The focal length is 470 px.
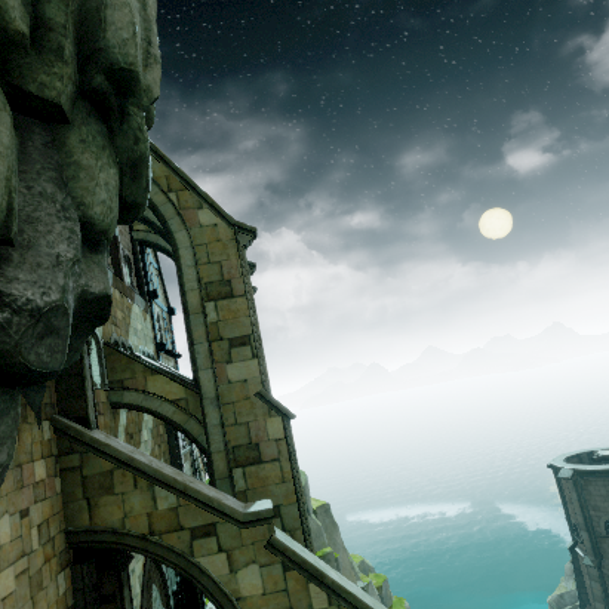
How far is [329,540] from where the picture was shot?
2347cm

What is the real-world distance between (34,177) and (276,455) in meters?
10.4

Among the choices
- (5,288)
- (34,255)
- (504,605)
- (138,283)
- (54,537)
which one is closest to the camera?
(5,288)

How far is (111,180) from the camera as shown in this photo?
30.3ft

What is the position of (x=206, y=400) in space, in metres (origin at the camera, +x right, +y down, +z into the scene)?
(-3.17, 3.05, 14.75)

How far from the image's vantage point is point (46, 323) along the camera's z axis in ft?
25.4

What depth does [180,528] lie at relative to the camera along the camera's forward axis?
401 inches

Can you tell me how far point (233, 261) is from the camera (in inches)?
622

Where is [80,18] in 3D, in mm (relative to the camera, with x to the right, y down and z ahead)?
(-4383, -5544, 8934)

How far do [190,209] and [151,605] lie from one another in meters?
13.4

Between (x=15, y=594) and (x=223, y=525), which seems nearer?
(x=15, y=594)

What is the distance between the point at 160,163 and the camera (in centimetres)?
1620

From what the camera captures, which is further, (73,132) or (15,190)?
(73,132)

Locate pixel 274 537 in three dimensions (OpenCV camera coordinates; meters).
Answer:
(-0.71, 5.09, 10.27)

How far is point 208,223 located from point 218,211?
54 centimetres

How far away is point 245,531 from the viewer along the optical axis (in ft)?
33.9

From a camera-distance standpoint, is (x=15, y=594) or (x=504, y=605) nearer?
(x=15, y=594)

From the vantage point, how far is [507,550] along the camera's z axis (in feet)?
267

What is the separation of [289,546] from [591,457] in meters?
34.2

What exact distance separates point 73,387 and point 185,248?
639cm

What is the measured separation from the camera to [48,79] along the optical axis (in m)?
7.99

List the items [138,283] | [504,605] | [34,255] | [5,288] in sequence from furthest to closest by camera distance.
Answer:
1. [504,605]
2. [138,283]
3. [34,255]
4. [5,288]

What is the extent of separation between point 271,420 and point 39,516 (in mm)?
7352
